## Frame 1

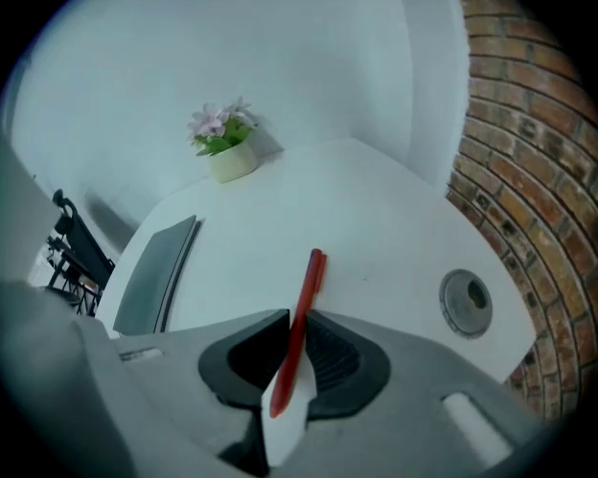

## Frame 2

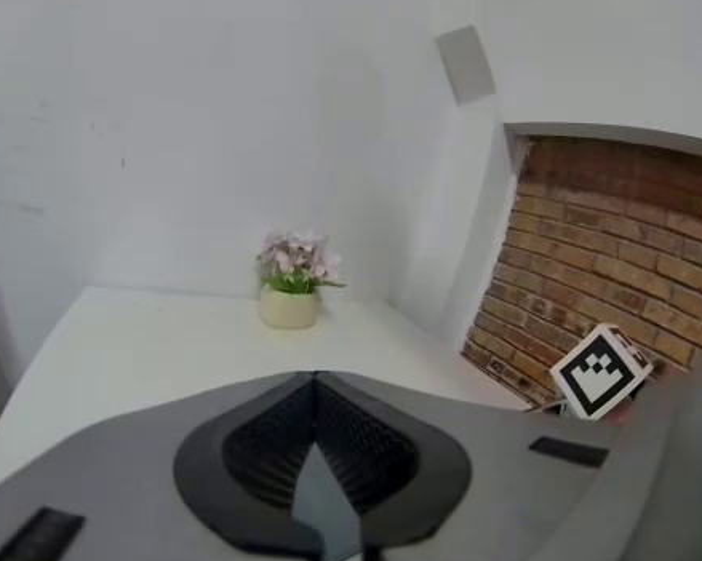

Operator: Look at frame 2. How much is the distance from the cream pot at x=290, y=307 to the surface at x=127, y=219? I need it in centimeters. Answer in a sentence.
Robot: The segment joining the cream pot at x=290, y=307 and the surface at x=127, y=219 has a length of 37.9 cm.
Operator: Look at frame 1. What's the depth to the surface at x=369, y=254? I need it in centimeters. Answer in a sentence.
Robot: Looking through the camera, the surface at x=369, y=254 is about 13.9 cm away.
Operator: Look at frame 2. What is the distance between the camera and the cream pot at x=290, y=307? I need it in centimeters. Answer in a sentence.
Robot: The cream pot at x=290, y=307 is at a depth of 47.0 cm.
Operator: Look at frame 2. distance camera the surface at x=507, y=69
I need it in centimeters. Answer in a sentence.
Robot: The image puts the surface at x=507, y=69 at a depth of 54.6 cm.
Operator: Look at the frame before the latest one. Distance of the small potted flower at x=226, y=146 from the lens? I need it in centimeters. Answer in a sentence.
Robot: The distance from the camera to the small potted flower at x=226, y=146 is 29.8 cm.
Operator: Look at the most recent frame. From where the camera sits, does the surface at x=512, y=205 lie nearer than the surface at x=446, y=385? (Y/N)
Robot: N
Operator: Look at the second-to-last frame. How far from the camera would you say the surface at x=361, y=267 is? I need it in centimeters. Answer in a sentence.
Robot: The camera is separated from the surface at x=361, y=267 by 13.2 cm.
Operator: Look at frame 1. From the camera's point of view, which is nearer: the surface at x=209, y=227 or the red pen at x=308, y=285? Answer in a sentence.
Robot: Looking at the surface at x=209, y=227 and the red pen at x=308, y=285, the camera sits closer to the red pen at x=308, y=285.
